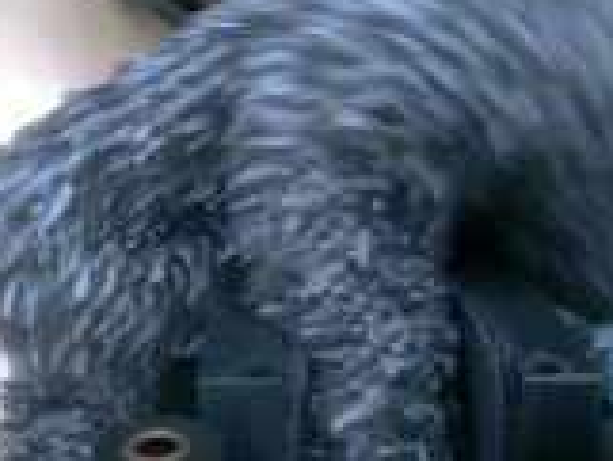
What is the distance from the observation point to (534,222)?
8.9cm

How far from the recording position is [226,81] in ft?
0.283

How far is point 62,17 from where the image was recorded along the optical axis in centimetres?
14.4

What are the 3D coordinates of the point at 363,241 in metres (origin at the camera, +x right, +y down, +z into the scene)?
(0.006, 0.001, 0.082)

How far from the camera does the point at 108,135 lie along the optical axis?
0.285 feet

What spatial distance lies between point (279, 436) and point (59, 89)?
8.9 cm

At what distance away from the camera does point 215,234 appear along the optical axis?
0.089 m

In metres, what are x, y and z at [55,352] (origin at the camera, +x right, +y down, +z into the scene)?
(-0.027, 0.013, 0.088)

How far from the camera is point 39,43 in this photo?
14.2 centimetres

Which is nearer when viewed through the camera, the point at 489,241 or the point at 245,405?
the point at 245,405

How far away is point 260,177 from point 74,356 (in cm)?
2.8

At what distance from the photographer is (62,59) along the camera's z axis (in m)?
0.141

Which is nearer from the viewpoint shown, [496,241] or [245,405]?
[245,405]

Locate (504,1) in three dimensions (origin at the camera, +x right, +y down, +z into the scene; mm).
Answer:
(20, -23, 86)

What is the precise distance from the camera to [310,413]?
79mm

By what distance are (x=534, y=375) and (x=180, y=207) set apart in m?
0.040

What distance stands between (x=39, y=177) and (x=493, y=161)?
0.155 feet

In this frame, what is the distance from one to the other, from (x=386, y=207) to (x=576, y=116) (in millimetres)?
22

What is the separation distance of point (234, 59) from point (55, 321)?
1.32 inches

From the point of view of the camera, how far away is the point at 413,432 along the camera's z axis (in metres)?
0.078
